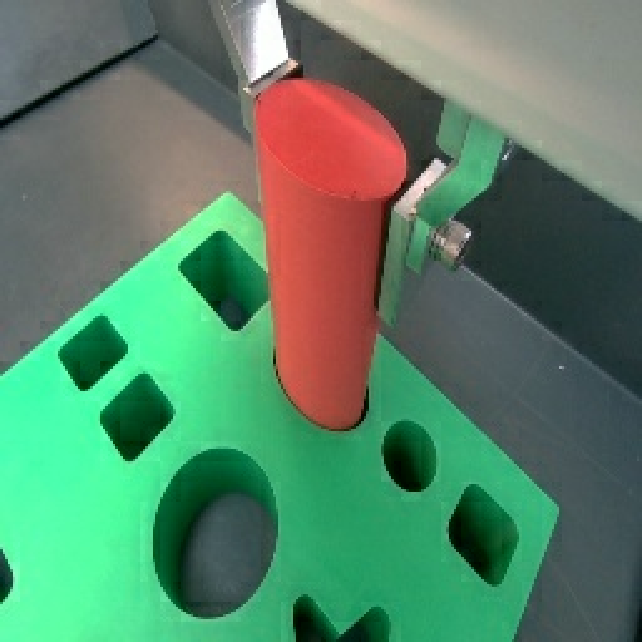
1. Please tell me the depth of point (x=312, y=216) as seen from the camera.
Approximately 12 centimetres.
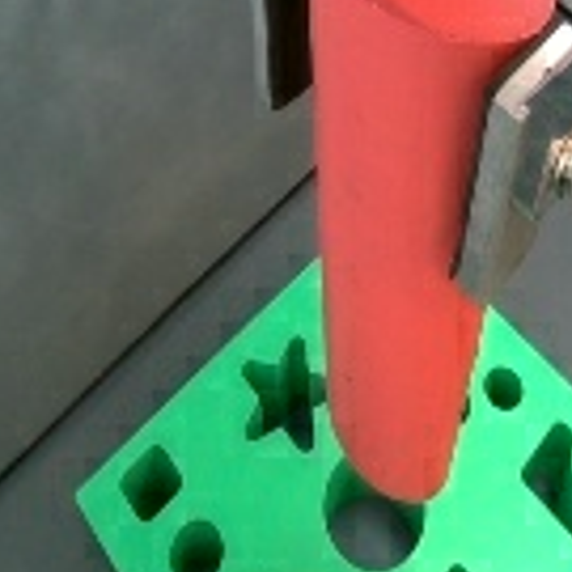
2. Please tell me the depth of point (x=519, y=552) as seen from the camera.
Approximately 33 centimetres.
